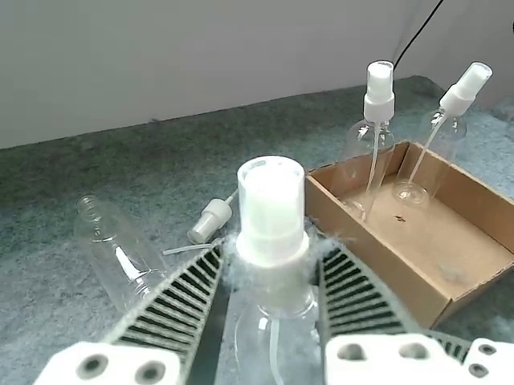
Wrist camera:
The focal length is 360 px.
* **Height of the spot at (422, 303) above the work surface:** 2.1 centimeters
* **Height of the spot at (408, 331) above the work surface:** 16.5 centimeters
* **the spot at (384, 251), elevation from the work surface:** 3.6 centimeters
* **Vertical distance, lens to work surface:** 23.8 centimeters
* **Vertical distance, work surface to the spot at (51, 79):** 6.8 centimeters
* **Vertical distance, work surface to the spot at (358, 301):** 16.0 centimeters
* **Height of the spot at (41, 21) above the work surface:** 12.5 centimeters
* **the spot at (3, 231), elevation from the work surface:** 0.0 centimeters
